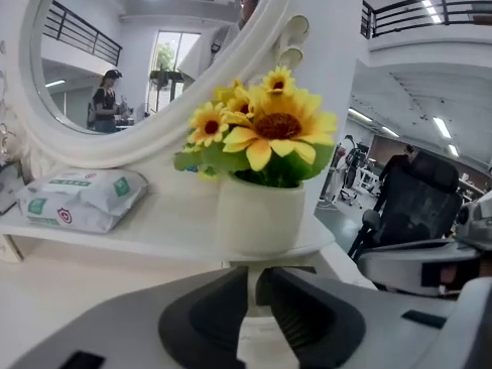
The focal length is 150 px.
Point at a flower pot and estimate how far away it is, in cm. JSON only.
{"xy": [258, 220], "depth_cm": 14.0}
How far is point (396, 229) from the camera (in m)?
0.75
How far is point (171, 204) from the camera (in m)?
0.22
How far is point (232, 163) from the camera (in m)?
0.11
